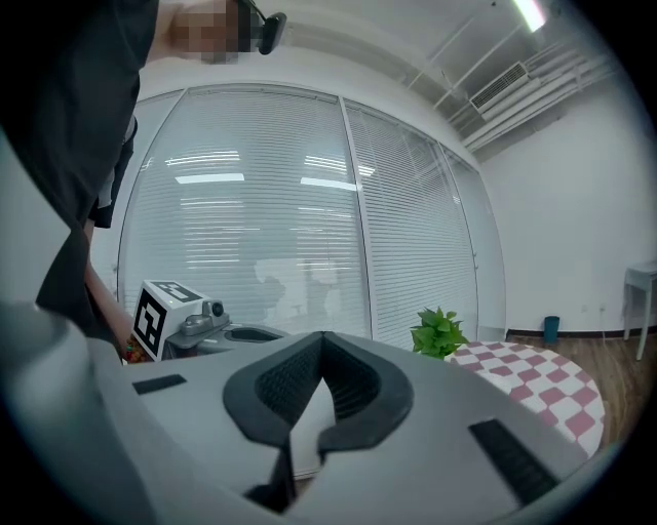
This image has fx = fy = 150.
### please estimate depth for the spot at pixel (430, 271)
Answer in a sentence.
In camera coordinates, the spot at pixel (430, 271) has a depth of 815 mm.

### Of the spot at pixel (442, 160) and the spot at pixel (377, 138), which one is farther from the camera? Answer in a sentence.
Of the spot at pixel (377, 138) and the spot at pixel (442, 160), the more remote from the camera is the spot at pixel (442, 160).

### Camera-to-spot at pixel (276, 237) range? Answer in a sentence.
The photo places the spot at pixel (276, 237) at a depth of 577 mm.

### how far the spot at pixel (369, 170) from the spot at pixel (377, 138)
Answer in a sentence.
A straight line from the spot at pixel (369, 170) to the spot at pixel (377, 138) would be 351 mm long.

